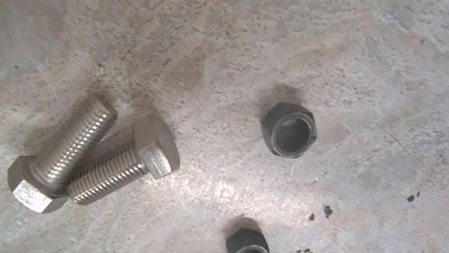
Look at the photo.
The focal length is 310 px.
Input: For someone standing in front of the camera and facing it, is the stubby silver hex bolt at (38, 173) to their left or right?
Output: Right
Input: To keep a tool well away from the black nut at (288, 123), on which side of the stubby silver hex bolt at (38, 173) should it wait, right or left in the image?
Output: Left
